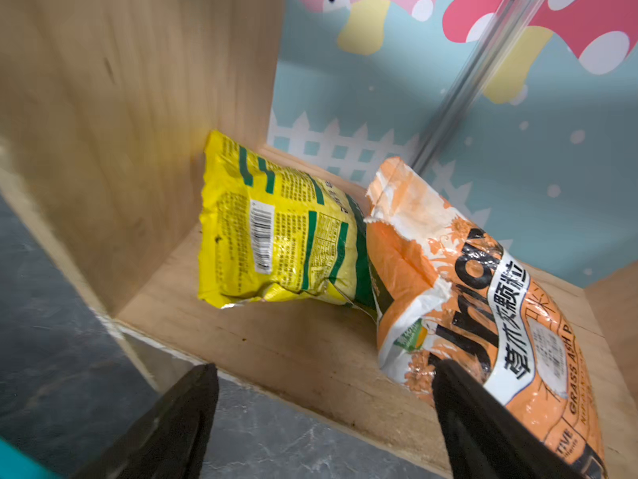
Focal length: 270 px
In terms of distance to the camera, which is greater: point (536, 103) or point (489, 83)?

Point (489, 83)

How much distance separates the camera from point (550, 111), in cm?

35.6 centimeters

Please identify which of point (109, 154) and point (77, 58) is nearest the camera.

Point (77, 58)

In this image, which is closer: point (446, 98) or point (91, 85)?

Point (91, 85)

